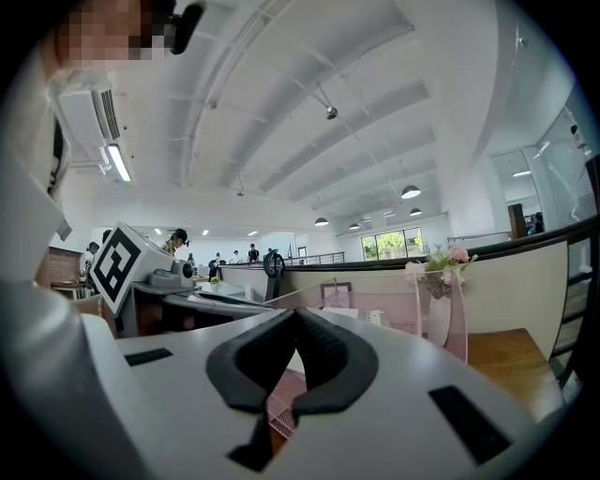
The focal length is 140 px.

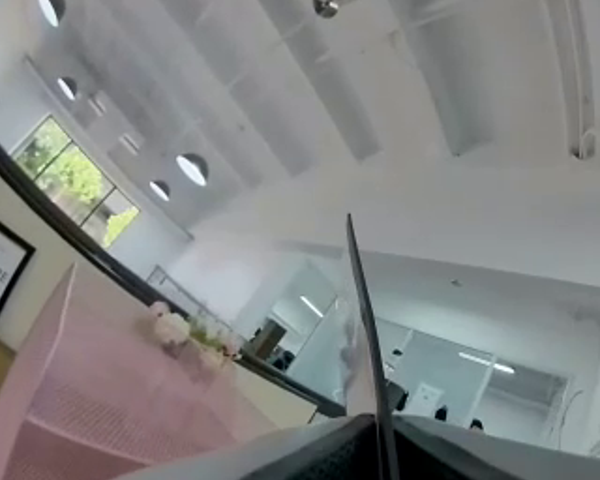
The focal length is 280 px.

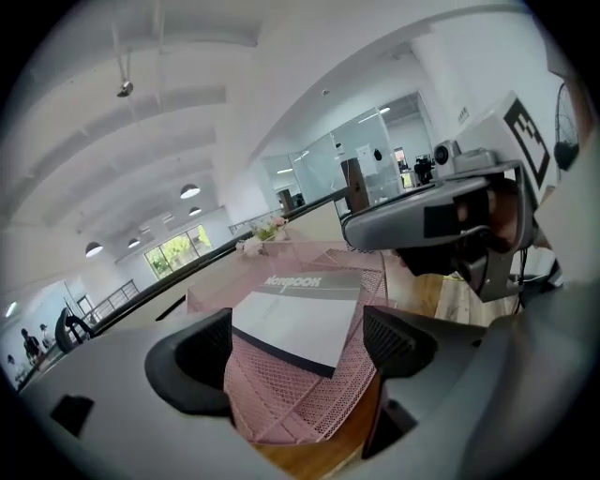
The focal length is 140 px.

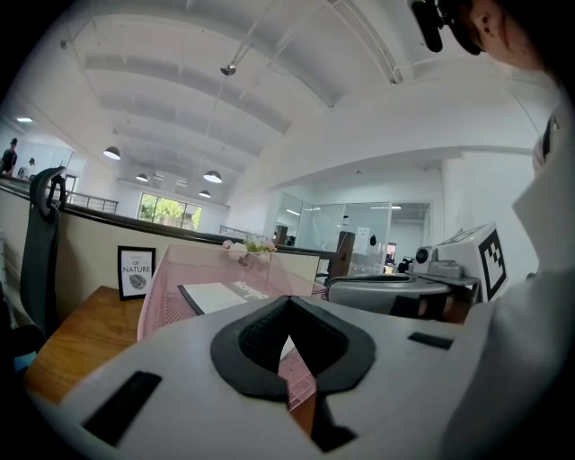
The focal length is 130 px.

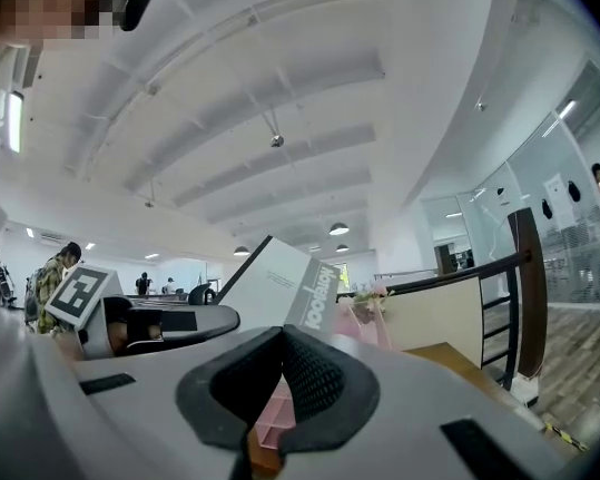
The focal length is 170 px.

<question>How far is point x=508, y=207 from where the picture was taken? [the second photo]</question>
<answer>1.72 m</answer>
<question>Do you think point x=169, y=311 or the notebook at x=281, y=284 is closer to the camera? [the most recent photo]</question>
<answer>Point x=169, y=311</answer>
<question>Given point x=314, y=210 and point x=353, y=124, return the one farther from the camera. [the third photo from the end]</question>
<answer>Point x=353, y=124</answer>
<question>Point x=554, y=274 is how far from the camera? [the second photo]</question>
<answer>1.17 m</answer>
